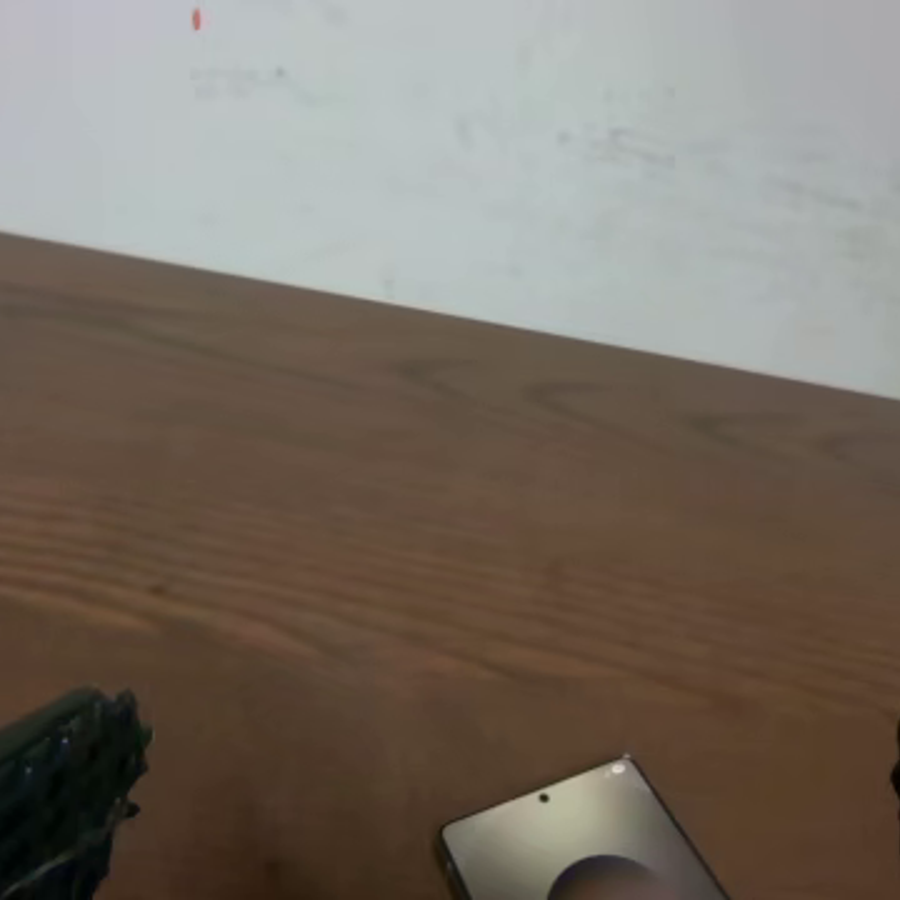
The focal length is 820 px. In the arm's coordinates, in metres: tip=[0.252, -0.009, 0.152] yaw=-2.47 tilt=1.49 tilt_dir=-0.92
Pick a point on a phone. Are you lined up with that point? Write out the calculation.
Phone: at (583, 841)
Where the gripper would land if lowered straight down: below the image
Error right in the image ≈ 0.055 m
Error up in the image ≈ 0.096 m
Image right, in the arm's axes = (cos(yaw), sin(yaw)) = (cos(-2.47), sin(-2.47)) = (-0.783, -0.622)
Image up, in the arm's axes = (-sin(yaw), cos(yaw)) = (0.622, -0.783)
Move = error right * image right + error up * image up = 0.055 * (-0.783, -0.622) + 0.096 * (0.622, -0.783) = (0.017, -0.109) m
Target = tip + move = (0.252, -0.009) + (0.017, -0.109) = (0.269, -0.118) m
Length of the move = sqrt(0.017^2 + (-0.109)^2) = 0.110 m
Lined up (within 0.02 m)? 0.110 >= 0.02, so no
